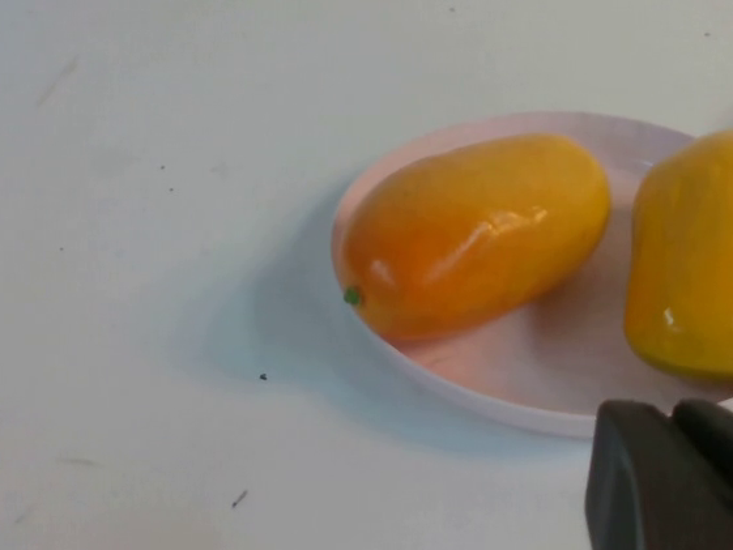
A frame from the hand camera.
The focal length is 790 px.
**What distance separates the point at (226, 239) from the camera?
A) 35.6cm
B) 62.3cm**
A

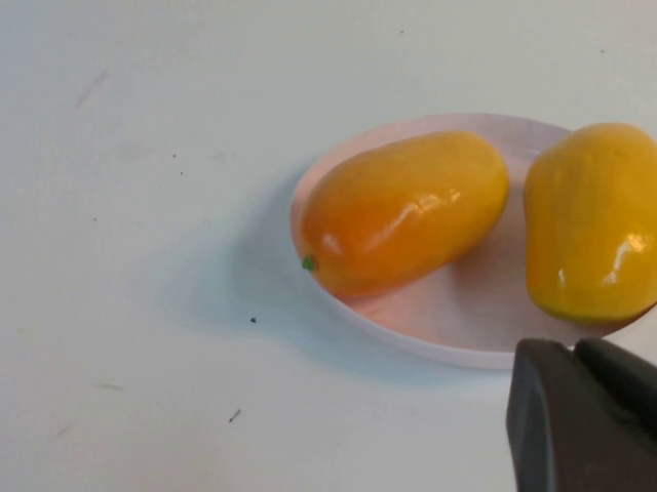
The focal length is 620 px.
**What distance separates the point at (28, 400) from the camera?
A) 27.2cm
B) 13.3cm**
A

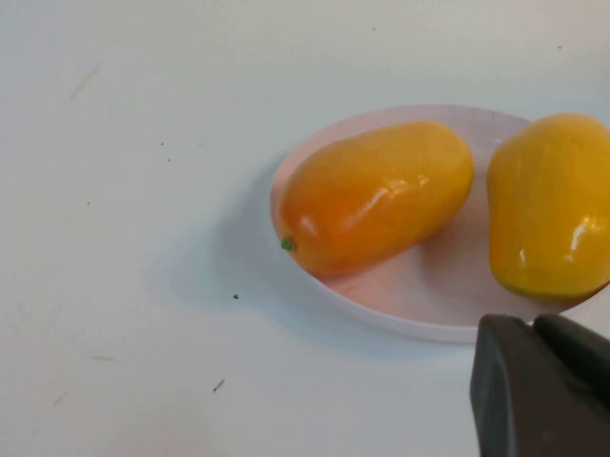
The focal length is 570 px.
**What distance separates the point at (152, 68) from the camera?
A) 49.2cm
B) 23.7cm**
A

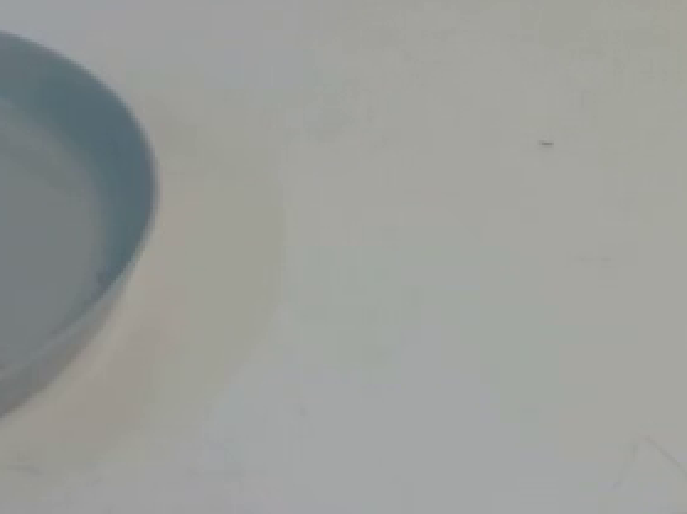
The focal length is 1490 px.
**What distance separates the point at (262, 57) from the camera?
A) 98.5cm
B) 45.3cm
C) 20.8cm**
B

